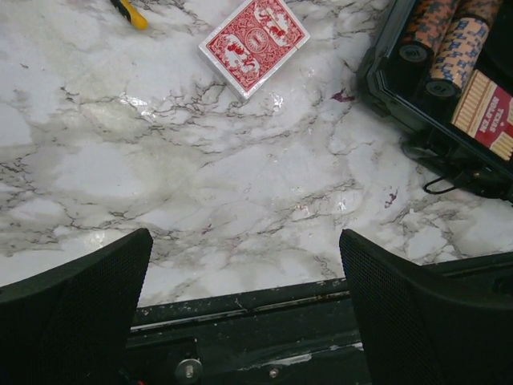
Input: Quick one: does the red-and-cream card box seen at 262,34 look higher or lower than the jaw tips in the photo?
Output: The red-and-cream card box seen at 262,34 is higher in the photo.
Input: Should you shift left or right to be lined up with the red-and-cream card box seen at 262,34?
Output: Right, that's it.
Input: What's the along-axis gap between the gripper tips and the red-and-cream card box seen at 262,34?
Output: About 0.22m along the axis.
